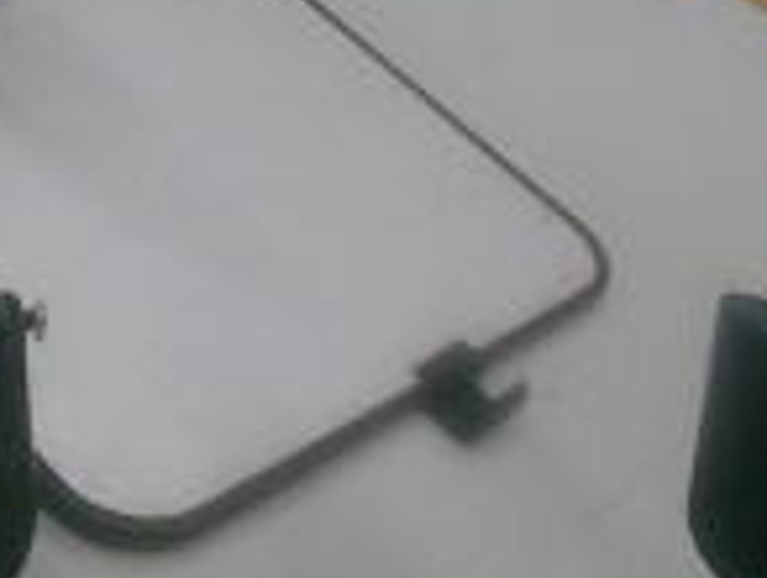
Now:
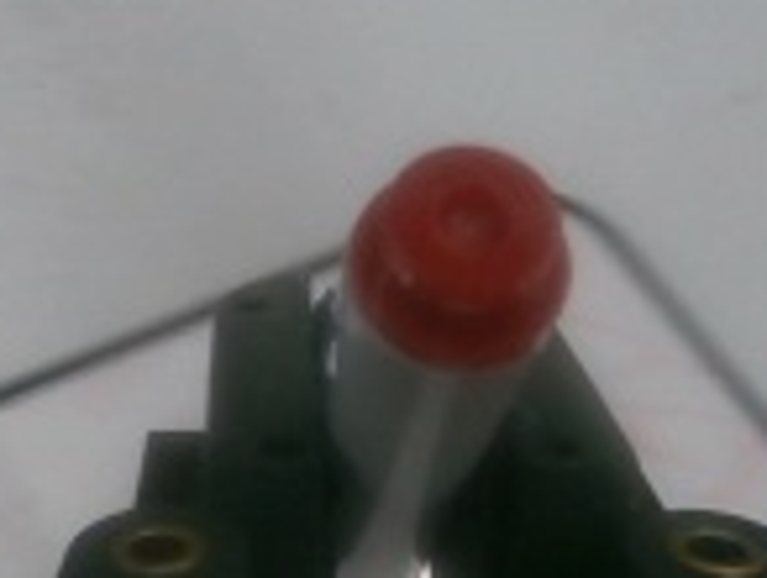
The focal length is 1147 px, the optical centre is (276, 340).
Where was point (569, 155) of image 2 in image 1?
out of view
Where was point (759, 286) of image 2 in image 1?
out of view
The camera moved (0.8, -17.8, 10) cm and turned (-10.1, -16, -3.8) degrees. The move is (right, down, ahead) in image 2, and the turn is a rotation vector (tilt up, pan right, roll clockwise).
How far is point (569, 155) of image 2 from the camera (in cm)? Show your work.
In image 1: out of view, so can't triangulate
Depth ≈ 22.4 cm
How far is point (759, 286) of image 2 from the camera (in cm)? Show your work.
In image 1: out of view, so can't triangulate
Depth ≈ 21.3 cm
